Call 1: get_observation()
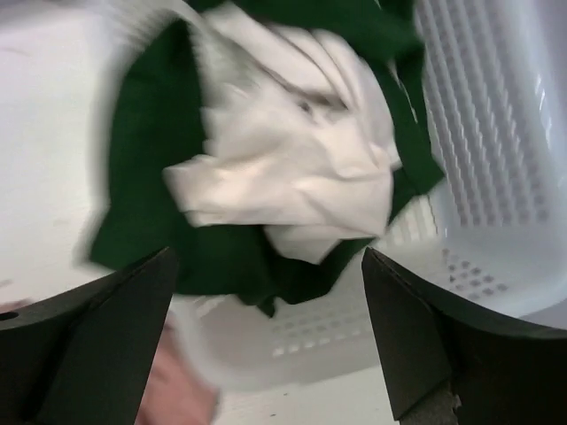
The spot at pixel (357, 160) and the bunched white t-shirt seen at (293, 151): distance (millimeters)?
41
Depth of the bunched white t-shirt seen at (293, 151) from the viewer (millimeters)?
216
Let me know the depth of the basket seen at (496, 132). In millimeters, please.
247
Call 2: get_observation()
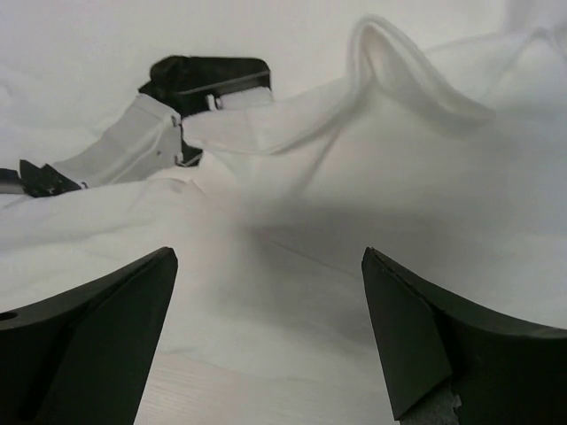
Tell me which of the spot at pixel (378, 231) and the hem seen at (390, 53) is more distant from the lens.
spot at pixel (378, 231)
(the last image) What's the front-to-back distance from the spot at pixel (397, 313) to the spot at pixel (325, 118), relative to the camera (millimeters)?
74
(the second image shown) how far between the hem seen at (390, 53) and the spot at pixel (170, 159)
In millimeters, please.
136
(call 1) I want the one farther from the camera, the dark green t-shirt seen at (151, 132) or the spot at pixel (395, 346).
dark green t-shirt seen at (151, 132)
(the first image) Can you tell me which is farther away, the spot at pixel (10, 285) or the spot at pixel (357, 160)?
spot at pixel (10, 285)
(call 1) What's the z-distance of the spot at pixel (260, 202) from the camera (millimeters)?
217
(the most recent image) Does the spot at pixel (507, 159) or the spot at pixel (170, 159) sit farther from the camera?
spot at pixel (170, 159)
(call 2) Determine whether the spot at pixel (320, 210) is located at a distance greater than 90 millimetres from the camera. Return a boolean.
True
